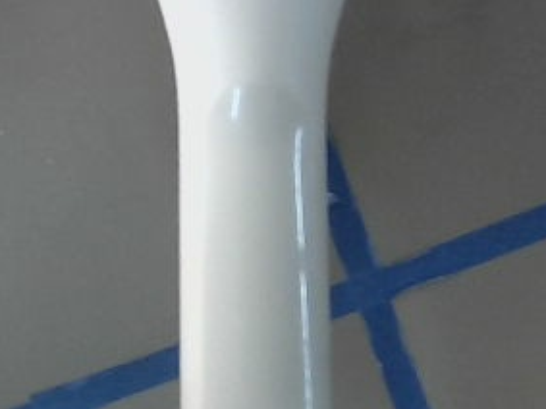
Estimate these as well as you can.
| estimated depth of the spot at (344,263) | 0.25 m |
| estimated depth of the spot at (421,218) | 0.25 m |
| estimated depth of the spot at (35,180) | 0.24 m |
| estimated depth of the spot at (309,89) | 0.15 m |
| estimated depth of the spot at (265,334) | 0.14 m |
